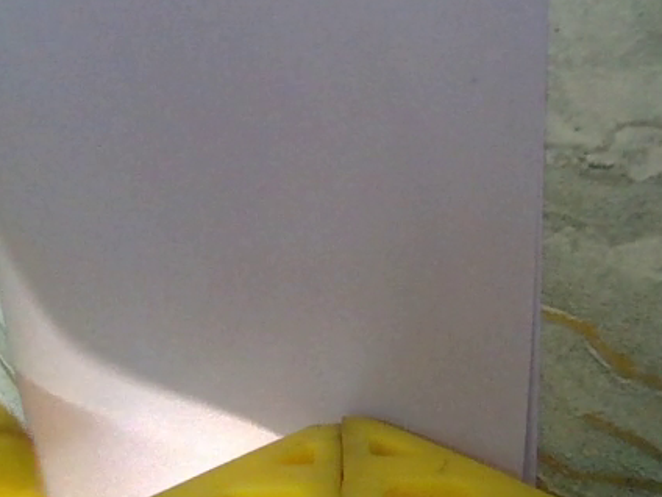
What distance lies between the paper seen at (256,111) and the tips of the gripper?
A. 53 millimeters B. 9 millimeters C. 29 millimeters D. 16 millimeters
A
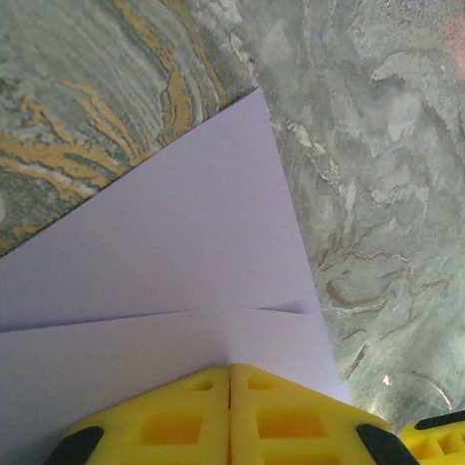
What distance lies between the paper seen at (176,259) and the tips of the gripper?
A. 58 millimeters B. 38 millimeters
B
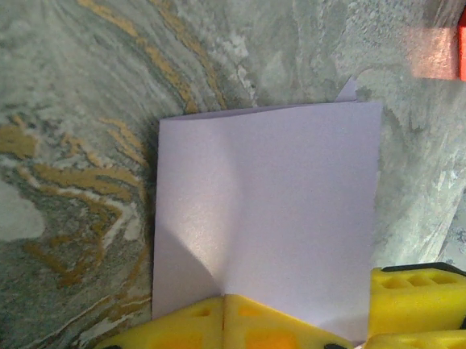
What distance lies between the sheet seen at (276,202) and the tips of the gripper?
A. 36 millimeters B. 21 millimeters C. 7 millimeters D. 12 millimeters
A
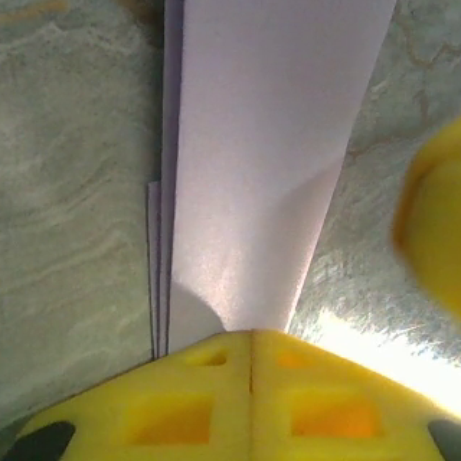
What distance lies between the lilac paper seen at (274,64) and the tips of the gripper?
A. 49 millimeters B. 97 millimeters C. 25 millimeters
A
